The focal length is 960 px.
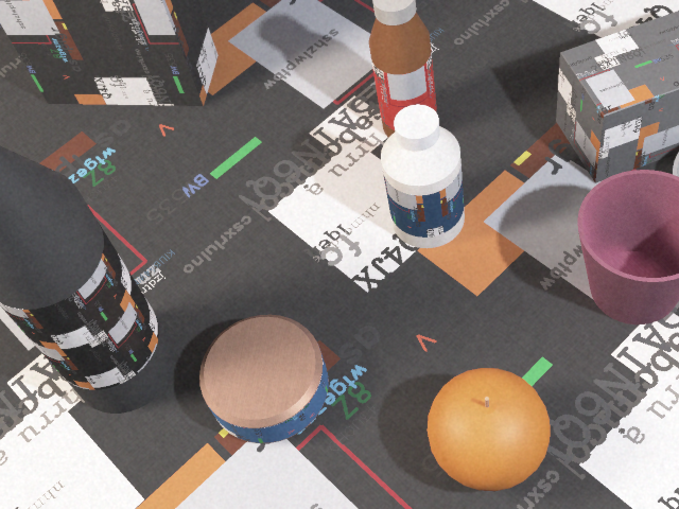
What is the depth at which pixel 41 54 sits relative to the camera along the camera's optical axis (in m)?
0.811

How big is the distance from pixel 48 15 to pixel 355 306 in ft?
1.118

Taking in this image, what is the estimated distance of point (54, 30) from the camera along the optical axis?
30.85 inches

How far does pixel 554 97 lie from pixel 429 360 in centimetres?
25.8

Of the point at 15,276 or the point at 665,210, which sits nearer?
the point at 15,276

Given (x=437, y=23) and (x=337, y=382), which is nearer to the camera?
(x=337, y=382)

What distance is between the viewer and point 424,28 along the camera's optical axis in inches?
27.81

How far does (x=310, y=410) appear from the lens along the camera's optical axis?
0.645 metres

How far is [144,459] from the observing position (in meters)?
0.664

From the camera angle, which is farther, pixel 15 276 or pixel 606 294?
pixel 606 294

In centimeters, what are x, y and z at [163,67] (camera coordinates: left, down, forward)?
(14.6, -15.6, 80.2)

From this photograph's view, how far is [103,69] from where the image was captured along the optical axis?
2.677 feet

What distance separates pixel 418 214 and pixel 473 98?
15.9cm

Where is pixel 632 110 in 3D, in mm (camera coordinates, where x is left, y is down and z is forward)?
(-206, -101, 675)

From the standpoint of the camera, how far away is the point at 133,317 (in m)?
0.626

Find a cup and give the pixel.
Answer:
[644,242]

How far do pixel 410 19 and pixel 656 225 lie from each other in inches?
8.85

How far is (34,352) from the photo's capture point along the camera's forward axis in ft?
2.380

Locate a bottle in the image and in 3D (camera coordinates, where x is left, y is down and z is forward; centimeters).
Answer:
[400,59], at (-4.4, -14.2, 70.2)

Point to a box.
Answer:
(662, 86)
